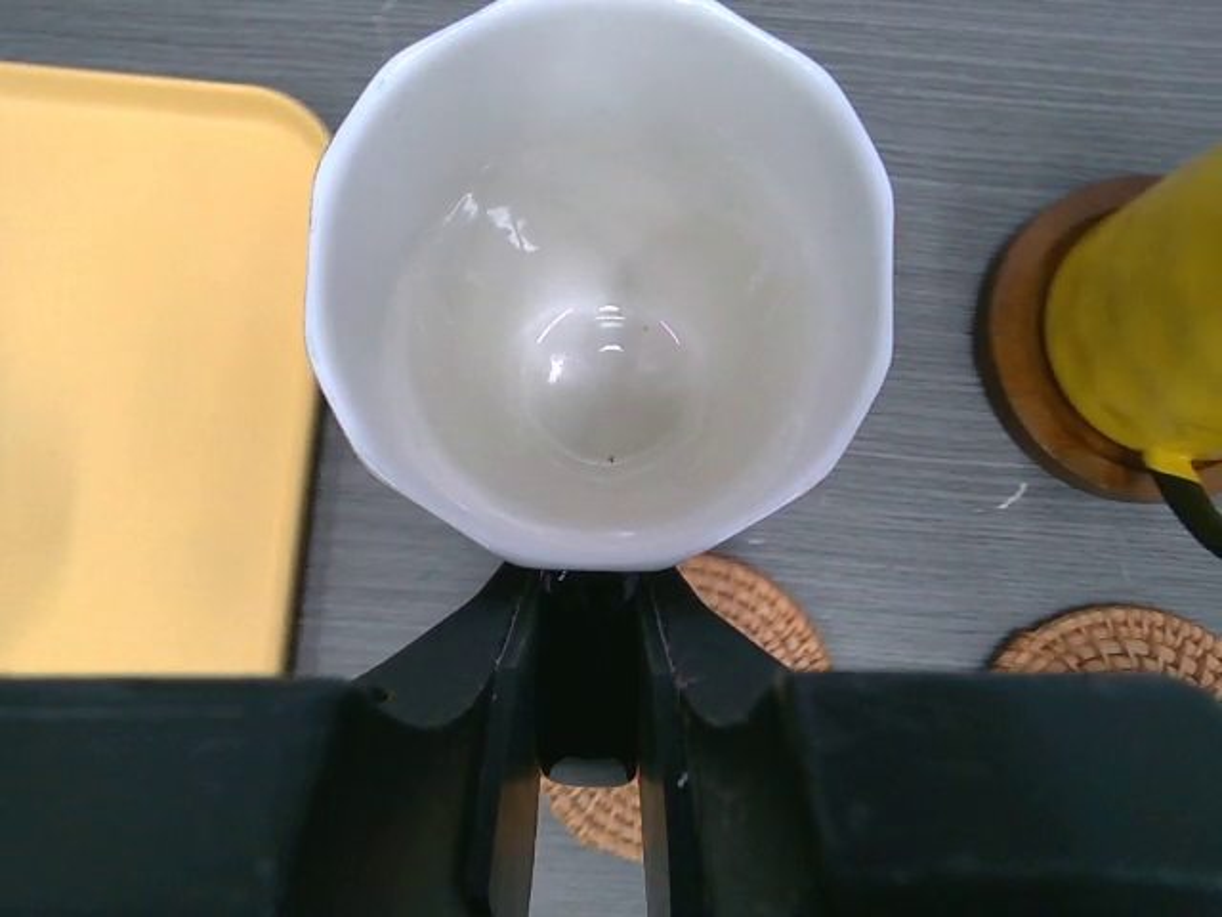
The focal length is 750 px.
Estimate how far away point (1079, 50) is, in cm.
26.3
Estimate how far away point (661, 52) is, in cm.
10.2
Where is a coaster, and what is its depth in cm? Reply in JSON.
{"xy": [600, 816], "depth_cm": 23.2}
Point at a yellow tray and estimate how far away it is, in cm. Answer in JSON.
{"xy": [159, 400], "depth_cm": 24.3}
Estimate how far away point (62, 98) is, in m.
0.249
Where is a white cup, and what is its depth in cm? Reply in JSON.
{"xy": [600, 295], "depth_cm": 13.4}
